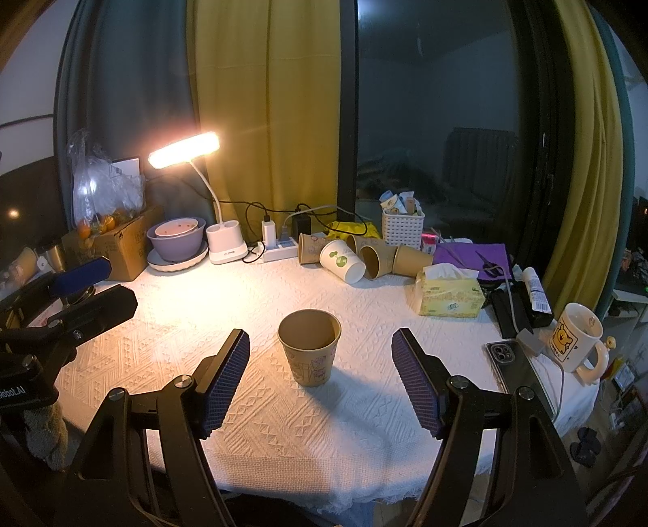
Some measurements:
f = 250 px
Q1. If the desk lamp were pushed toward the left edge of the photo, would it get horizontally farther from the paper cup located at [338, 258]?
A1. Yes.

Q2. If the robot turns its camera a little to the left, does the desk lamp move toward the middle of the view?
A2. Yes.

